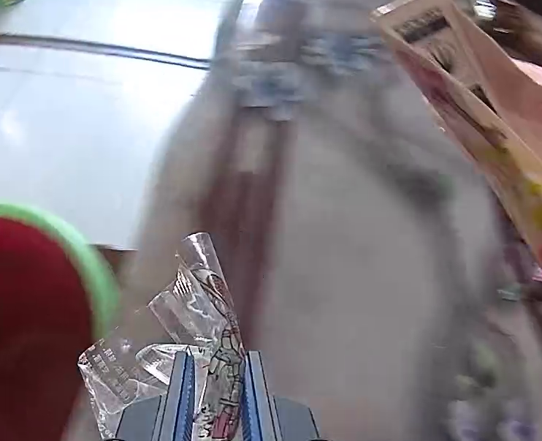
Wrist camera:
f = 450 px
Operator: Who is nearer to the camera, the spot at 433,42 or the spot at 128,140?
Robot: the spot at 433,42
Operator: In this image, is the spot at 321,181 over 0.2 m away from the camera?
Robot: yes
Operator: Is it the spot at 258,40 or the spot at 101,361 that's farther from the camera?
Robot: the spot at 258,40
